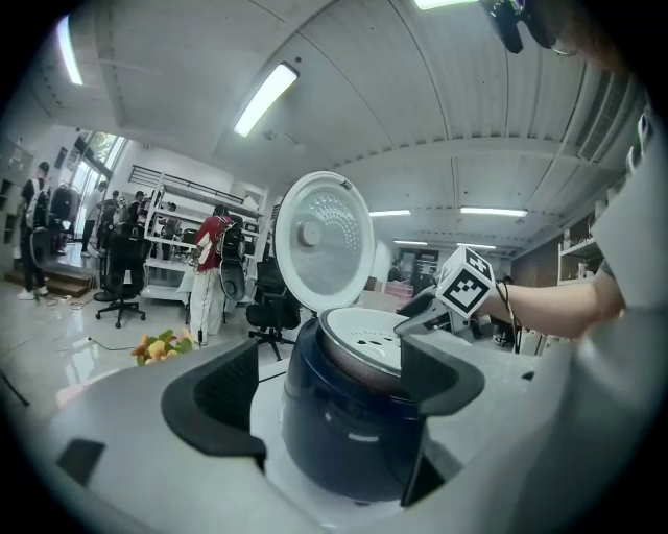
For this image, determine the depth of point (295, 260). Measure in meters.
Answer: 0.241 m.
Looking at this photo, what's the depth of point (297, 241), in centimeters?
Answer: 24.3 cm.
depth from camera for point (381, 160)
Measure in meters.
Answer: 2.228 m.
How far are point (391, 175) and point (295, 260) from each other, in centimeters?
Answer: 307.0 cm.
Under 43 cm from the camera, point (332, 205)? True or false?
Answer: True.
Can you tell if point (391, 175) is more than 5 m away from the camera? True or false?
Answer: False.
